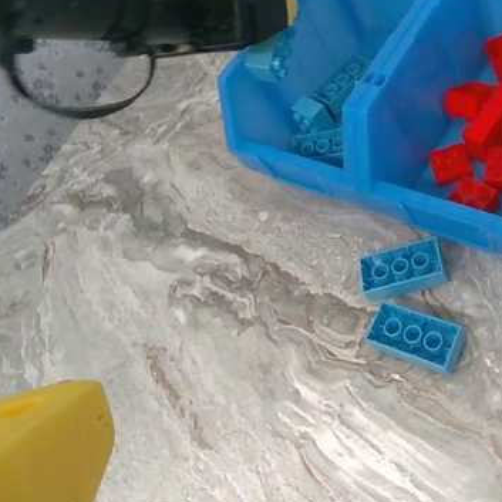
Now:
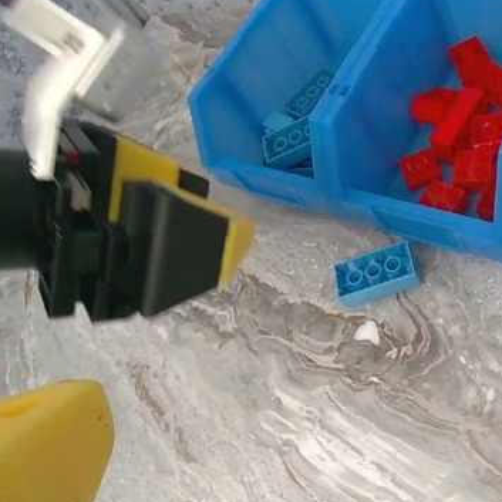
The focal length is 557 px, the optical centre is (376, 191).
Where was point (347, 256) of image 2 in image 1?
[372, 249]
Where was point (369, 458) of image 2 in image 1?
[388, 457]
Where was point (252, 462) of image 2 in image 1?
[268, 453]
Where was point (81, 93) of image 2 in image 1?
moved
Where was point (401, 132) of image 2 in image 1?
[433, 126]
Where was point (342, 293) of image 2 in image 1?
[366, 287]
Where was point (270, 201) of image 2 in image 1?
[295, 188]
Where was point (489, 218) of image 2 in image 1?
out of view
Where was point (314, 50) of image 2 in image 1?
[346, 36]
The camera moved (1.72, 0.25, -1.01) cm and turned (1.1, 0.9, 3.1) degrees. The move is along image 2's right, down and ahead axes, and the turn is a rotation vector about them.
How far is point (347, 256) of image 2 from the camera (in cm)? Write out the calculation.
Match in image 1: (372, 249)
Lens distortion: small
With the camera's turn undone = (372, 249) rotated by (-1.1, -0.9, -3.1) degrees = (367, 260)
Parallax in x = 367 - 347 = 20 px
Pixels from centre = 367 - 376 = -9 px
Depth = (focal length × move right - pixels from centre × move ahead) / parallax = (557 × 1.72 - (-9) × (-1.01)) / 20 = (958.04 - 9.09) / 20 = 948.95 / 20 = 47.4 cm
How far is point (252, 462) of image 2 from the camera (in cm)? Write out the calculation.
Match in image 1: (268, 453)
Lens distortion: small
With the camera's turn undone = (268, 453) rotated by (-1.1, -0.9, -3.1) degrees = (273, 473)
Parallax in x = 273 - 252 = 21 px
Pixels from centre = 273 - 376 = -103 px
Depth = (focal length × move right - pixels from centre × move ahead) / parallax = (557 × 1.72 - (-103) × (-1.01)) / 21 = (958.04 - 104.03) / 21 = 854.01 / 21 = 40.7 cm
